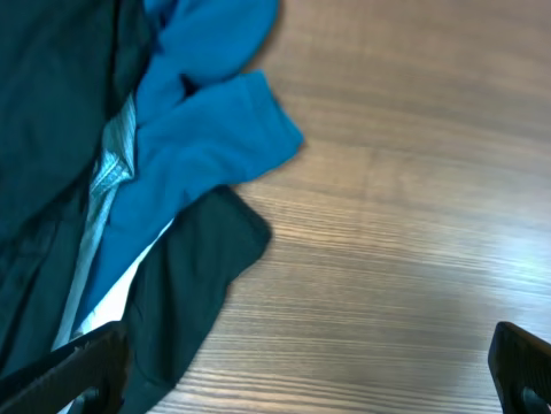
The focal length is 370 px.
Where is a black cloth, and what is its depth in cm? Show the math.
Position in the image: (214, 242)
Endpoints: (136, 275), (211, 324)
Apparent span = sqrt((211 - 136)**2 + (324 - 275)**2) = 90 px
Physical span ~ 7.3 cm
Depth = focal length * physical span / apparent span = 370 * 7.3 / 90 = 30.0 cm
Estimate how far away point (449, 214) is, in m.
0.380
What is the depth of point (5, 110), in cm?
25.7
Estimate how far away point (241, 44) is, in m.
0.331
